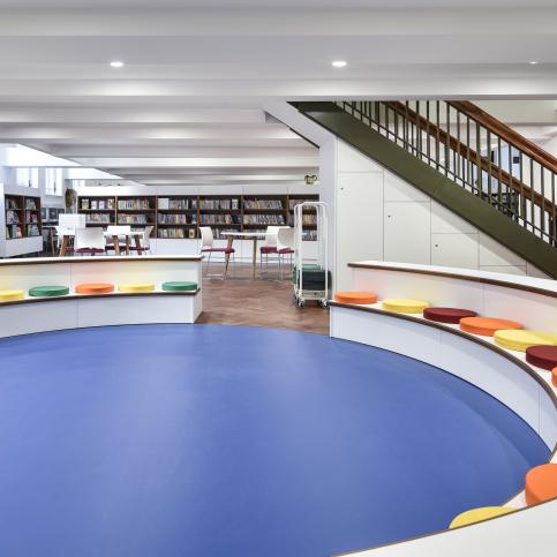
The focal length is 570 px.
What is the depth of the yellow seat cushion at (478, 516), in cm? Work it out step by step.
Edges: (448, 525), (514, 507)
True size ≈ 22.1 cm
Apparent size = √((514 - 448)² + (525 - 507)²) = 68 px
Depth = focal length × true size / apparent size = 570 × 22.1 / 68 = 185.2 cm
